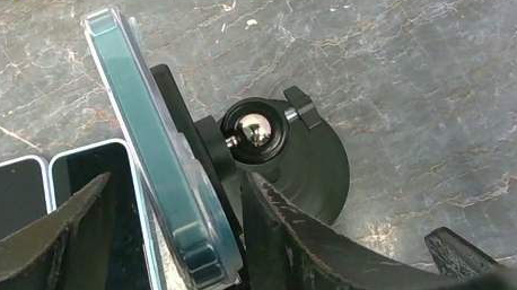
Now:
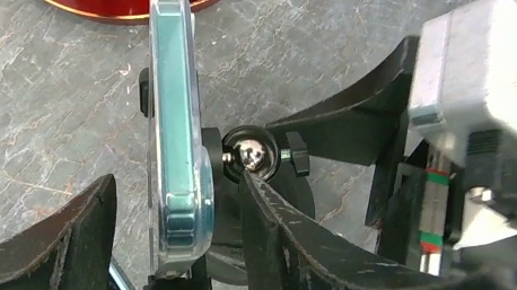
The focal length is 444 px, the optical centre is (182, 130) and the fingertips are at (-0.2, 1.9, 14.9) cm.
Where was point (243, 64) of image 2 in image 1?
[352, 45]
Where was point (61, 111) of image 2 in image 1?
[152, 24]
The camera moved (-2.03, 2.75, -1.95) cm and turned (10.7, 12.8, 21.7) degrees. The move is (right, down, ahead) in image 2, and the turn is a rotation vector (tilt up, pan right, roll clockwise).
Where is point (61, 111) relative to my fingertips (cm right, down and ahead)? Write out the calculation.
Same point in image 1: (152, 24)
Lens distortion: small
With the camera's turn undone = (152, 24) rotated by (-10.7, -12.8, -21.7) degrees = (30, 142)
Parallax in x = 30 − 61 = -31 px
Pixels from centre = 30 − 182 = -152 px
Depth = (focal length × move right − pixels from centre × move ahead) / parallax = (444 × (-2.03) − (-152) × (-1.95)) / (-31) = (-901.32 − 296.4) / (-31) = -1197.72 / (-31) = 38.6 cm
Right of the camera = (x − centre x) × depth / focal length = (61 − 182) × 38.6 / 444 = -10.5 cm
Down from the camera = (y − centre y) × depth / focal length = (111 − 130) × 38.6 / 444 = -1.7 cm
From the fingertips = (right, down, depth) − fingertips = (-10.5, -1.7, 38.6) − (-0.2, 1.9, 14.9) = (-10.3, -3.6, 23.7) cm
Would closing now pinch that exact spot? no
